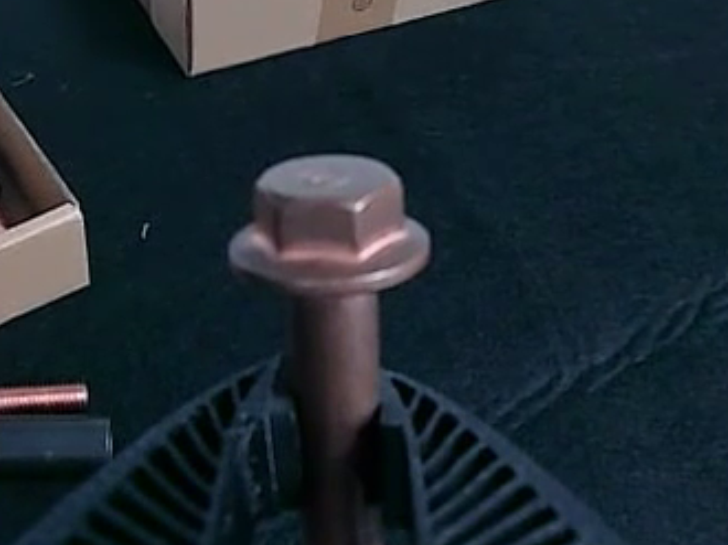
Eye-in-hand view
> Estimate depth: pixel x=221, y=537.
~3.9 in
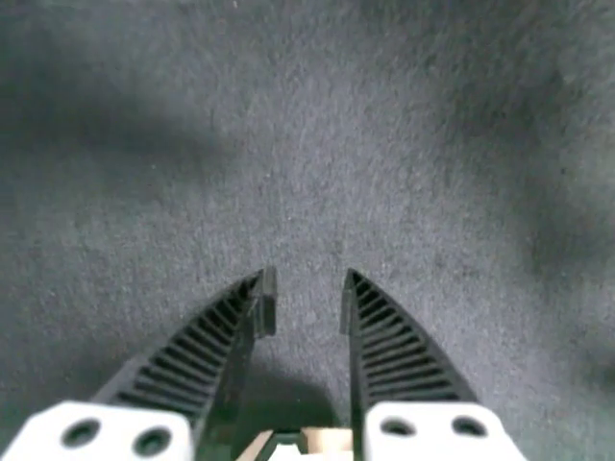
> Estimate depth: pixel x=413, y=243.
~7.3 in
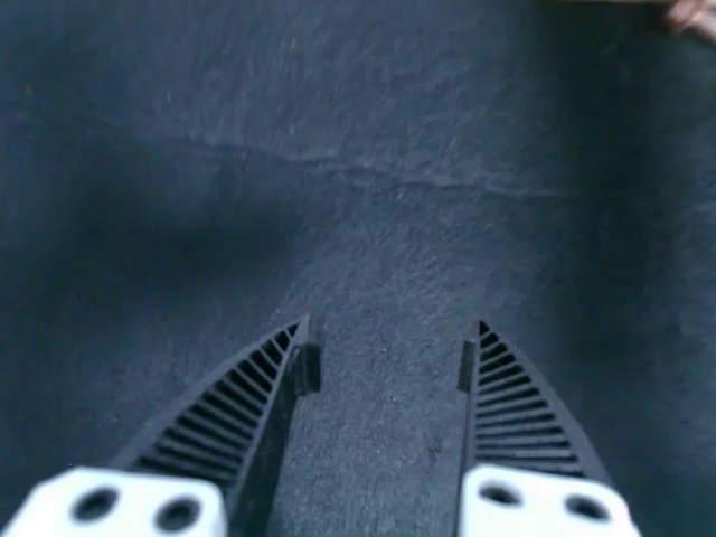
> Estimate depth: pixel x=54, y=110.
~9.1 in
